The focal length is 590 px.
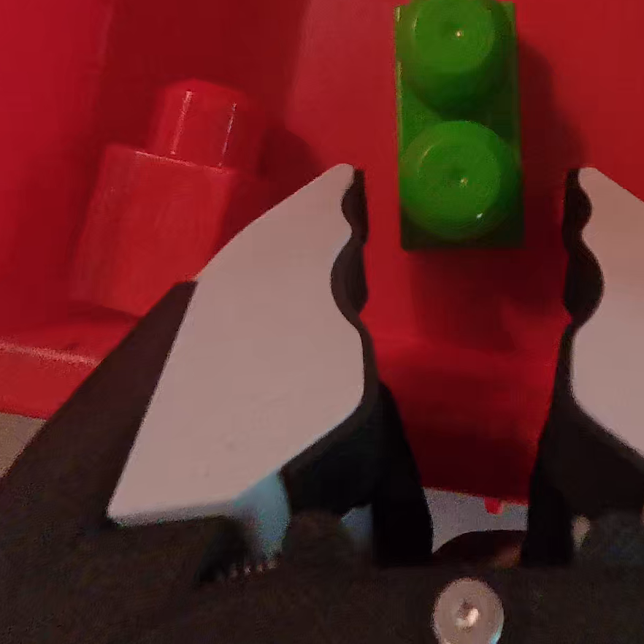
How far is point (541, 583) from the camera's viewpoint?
0.177ft

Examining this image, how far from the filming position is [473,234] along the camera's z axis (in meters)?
0.123

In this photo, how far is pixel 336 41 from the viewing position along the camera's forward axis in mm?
162

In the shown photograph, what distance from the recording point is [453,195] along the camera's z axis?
11.7 cm

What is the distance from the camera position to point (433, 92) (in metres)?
0.122

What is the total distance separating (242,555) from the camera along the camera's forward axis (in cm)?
7.4

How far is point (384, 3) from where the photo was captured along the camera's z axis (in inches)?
6.18
